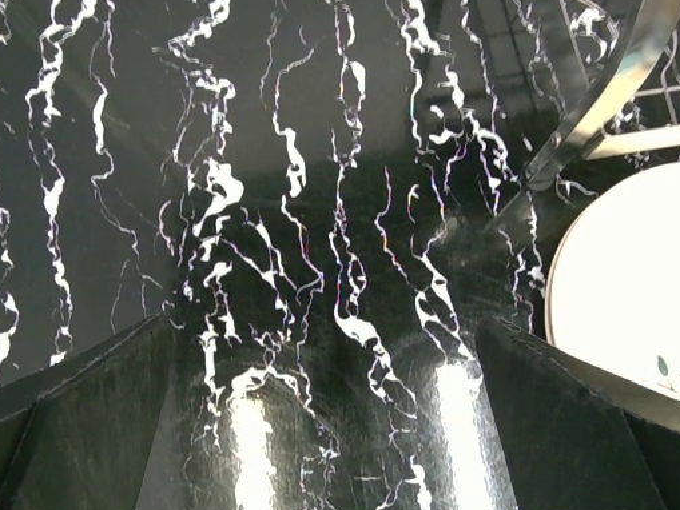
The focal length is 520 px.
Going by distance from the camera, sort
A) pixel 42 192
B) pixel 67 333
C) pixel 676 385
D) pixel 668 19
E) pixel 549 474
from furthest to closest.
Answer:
1. pixel 42 192
2. pixel 67 333
3. pixel 676 385
4. pixel 668 19
5. pixel 549 474

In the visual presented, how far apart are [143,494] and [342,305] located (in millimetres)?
176

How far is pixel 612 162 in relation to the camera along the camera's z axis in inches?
14.59

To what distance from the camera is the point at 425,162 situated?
37.4 cm

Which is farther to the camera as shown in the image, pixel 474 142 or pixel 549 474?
pixel 474 142

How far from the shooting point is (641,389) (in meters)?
0.096

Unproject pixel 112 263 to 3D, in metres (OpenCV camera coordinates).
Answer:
(-0.159, 0.006, 0.363)

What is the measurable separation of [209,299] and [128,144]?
0.134 metres

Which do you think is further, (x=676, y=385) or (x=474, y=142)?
(x=474, y=142)

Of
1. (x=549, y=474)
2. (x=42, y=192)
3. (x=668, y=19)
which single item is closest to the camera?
(x=549, y=474)

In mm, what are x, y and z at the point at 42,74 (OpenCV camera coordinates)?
(-231, -140, 400)

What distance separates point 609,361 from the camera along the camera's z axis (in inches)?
12.70

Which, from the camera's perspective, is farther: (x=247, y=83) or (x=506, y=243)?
(x=247, y=83)

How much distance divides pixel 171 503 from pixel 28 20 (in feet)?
1.257

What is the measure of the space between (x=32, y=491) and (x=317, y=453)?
0.881 feet

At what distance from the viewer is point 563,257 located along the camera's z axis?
1.092 ft

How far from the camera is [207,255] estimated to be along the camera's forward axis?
36.2cm

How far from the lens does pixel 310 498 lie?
32.3 centimetres

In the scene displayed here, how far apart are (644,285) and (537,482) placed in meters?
0.274

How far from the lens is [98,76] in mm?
398

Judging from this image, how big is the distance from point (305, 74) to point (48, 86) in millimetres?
198

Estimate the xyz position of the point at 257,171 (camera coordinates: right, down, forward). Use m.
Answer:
(-0.060, -0.060, 0.376)

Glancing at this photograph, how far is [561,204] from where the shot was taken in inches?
14.33
